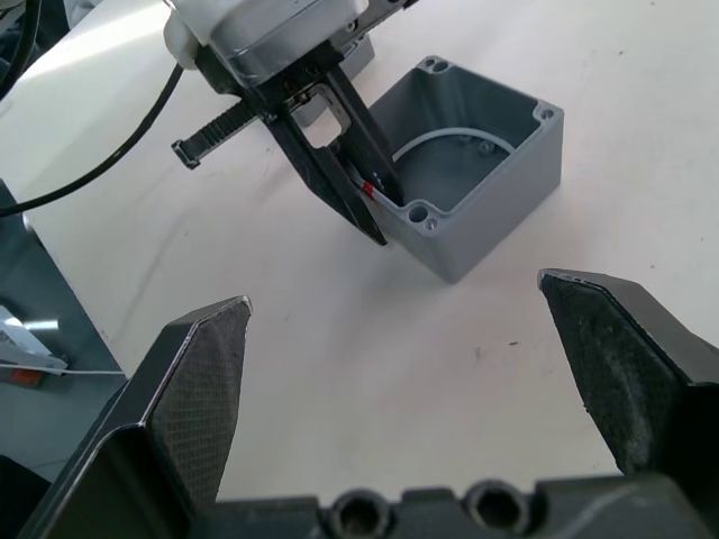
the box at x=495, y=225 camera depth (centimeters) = 18.1
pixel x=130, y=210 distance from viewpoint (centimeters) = 29.4
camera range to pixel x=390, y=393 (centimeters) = 17.8
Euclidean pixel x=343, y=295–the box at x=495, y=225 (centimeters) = 7.5
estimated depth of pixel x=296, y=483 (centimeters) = 17.3
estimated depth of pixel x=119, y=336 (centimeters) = 24.3
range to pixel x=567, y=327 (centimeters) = 9.3
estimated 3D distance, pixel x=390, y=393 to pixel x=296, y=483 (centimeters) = 5.1
